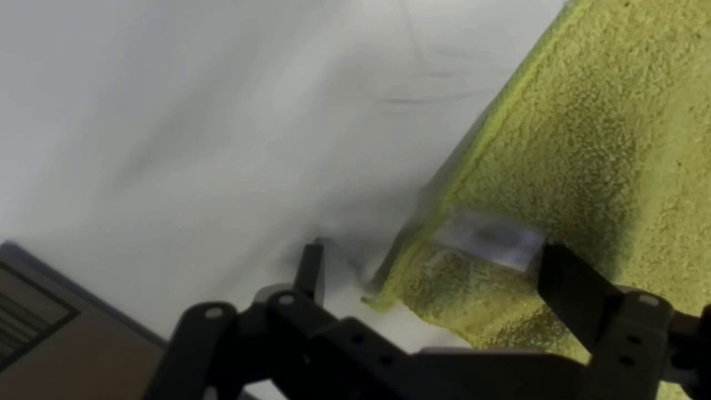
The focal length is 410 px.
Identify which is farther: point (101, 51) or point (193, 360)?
point (101, 51)

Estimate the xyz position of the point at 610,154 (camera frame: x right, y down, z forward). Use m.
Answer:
(0.090, -0.017, 0.145)

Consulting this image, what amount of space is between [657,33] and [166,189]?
0.600 feet

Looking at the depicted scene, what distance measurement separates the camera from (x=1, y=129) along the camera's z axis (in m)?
0.159

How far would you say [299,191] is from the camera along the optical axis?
0.521 ft

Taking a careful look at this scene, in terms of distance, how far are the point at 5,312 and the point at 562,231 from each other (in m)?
0.211

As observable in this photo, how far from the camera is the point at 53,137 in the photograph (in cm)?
15.9

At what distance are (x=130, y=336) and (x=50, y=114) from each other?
95 millimetres

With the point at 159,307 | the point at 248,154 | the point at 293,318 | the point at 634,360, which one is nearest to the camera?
the point at 634,360

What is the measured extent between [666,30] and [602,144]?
0.040m

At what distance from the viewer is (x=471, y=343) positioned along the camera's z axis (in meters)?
0.171

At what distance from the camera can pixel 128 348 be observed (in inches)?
6.64

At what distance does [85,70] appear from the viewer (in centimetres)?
15.1

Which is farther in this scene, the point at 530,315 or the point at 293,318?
the point at 530,315

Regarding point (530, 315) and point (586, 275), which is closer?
point (586, 275)

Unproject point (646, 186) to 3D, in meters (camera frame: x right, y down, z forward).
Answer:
(0.104, -0.006, 0.147)

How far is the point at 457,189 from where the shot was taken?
0.154 meters

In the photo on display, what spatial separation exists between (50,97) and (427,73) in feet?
0.464

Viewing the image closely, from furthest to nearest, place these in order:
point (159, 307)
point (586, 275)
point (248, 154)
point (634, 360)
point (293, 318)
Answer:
point (159, 307) > point (248, 154) > point (586, 275) > point (293, 318) > point (634, 360)

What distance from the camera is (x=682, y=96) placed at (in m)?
0.137

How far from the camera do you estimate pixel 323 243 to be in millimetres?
162

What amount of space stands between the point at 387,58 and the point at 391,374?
10.5 centimetres

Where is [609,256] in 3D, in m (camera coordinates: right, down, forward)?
(0.095, 0.021, 0.155)
